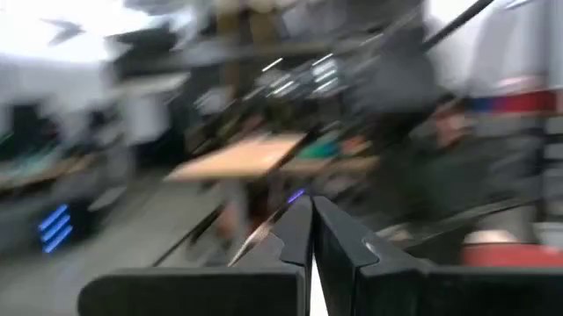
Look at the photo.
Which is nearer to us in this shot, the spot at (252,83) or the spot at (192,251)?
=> spot at (192,251)
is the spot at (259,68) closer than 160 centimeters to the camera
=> No
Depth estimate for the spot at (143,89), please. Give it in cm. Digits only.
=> 398
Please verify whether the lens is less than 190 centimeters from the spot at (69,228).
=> No
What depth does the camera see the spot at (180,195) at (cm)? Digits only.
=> 454
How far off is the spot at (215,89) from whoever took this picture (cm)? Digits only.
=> 399
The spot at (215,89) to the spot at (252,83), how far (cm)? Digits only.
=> 52
